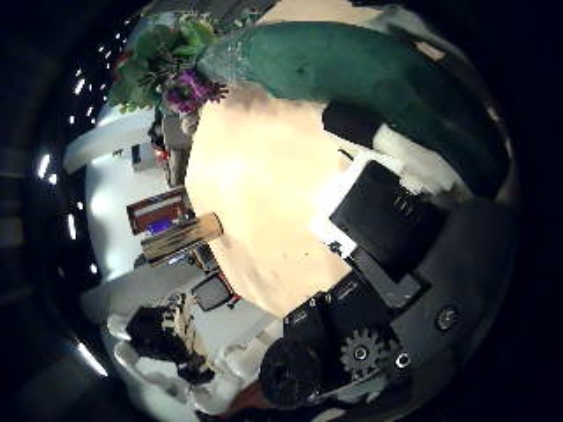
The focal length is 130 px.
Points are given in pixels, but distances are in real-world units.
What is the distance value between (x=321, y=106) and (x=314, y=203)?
0.127m

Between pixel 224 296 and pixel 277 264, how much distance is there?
6.557ft

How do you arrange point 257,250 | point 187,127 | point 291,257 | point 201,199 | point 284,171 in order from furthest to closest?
point 187,127
point 201,199
point 257,250
point 291,257
point 284,171

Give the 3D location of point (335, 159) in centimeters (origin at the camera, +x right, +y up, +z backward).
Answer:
(6.8, 5.8, -14.5)

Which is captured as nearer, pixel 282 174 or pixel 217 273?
pixel 282 174

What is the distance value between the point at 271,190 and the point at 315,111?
142 millimetres

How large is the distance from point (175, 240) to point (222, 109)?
39.9 centimetres

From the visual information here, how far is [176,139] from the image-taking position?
1896 mm

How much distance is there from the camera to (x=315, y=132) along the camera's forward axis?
149 millimetres

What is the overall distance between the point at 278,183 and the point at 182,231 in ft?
1.218

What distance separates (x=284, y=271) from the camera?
28.5 cm

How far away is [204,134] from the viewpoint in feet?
1.143

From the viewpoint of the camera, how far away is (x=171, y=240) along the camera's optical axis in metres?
0.342

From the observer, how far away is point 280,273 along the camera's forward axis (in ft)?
0.976

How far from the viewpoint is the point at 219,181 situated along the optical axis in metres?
0.364

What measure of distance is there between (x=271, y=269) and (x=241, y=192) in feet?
0.671

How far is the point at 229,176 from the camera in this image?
1.030 ft

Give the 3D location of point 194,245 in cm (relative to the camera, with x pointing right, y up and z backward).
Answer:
(-28.7, -12.8, -40.1)

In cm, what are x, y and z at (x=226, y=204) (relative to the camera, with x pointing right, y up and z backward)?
(-15.3, 0.9, -37.6)

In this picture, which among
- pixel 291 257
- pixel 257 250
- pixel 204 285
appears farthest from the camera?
pixel 204 285

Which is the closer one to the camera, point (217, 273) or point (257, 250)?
point (257, 250)

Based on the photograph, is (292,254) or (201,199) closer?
(292,254)

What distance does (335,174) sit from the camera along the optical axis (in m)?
0.152
